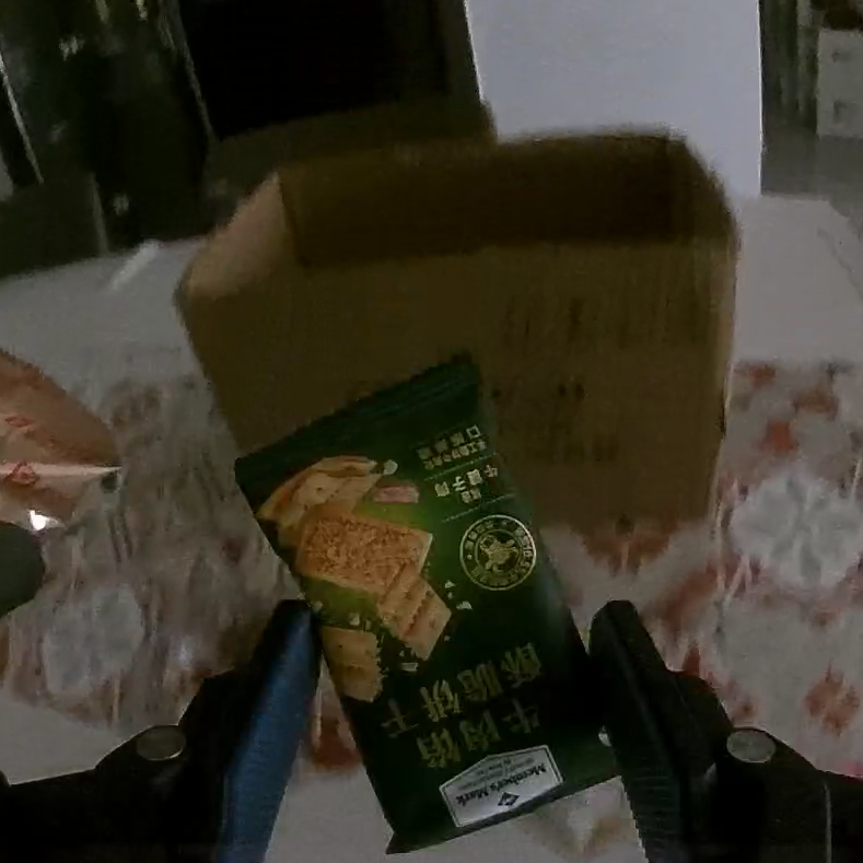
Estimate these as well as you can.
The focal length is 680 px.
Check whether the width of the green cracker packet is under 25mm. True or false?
False.
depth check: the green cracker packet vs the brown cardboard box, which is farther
brown cardboard box
